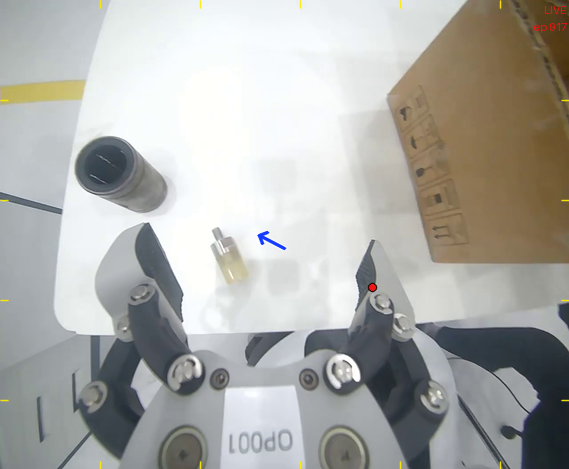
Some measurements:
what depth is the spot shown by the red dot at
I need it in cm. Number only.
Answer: 9.4
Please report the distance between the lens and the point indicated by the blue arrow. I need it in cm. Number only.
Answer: 24.4
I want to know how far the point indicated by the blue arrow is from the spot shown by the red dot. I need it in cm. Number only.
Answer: 16.2
